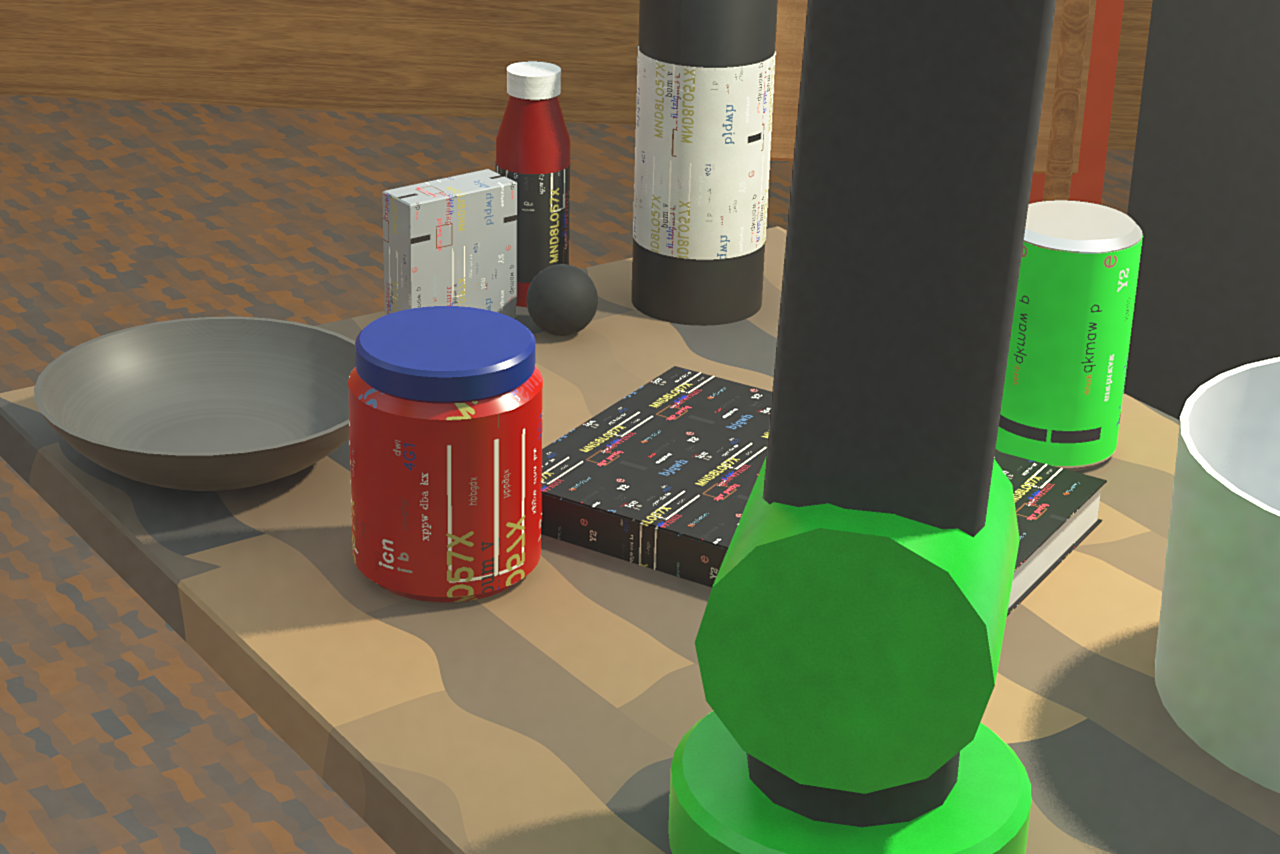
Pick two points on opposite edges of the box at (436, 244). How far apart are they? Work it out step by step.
True span ≈ 7.5 cm
Edges: (383, 244), (516, 244)
Span in the image = 516 - 383 = 133 px
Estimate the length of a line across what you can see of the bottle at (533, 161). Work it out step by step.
True span ≈ 12.2 cm
Edges: (533, 62), (533, 278)
Span in the image = 278 - 62 = 216 px
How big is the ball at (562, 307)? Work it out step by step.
True span ≈ 3.9 cm
Edges: (562, 264), (562, 335)
Span in the image = 335 - 264 = 71 px
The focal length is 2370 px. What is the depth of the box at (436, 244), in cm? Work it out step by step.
Distance from the camera = focal length × true span / span in the image = 2370 × 7.5 / 133 = 133.6 cm
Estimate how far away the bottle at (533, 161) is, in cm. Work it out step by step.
Distance from the camera = focal length × true span / span in the image = 2370 × 12.2 / 216 = 133.9 cm
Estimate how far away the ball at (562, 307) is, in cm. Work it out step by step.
Distance from the camera = focal length × true span / span in the image = 2370 × 3.9 / 71 = 130.2 cm
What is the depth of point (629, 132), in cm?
454.8
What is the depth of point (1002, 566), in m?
0.820
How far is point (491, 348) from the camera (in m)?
1.019
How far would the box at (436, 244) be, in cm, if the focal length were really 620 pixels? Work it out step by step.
Distance from the camera = focal length × true span / span in the image = 620 × 7.5 / 133 = 35.0 cm
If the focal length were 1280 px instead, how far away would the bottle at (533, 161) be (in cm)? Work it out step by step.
Distance from the camera = focal length × true span / span in the image = 1280 × 12.2 / 216 = 72.3 cm
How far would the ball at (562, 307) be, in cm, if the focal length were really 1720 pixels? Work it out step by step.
Distance from the camera = focal length × true span / span in the image = 1720 × 3.9 / 71 = 94.5 cm
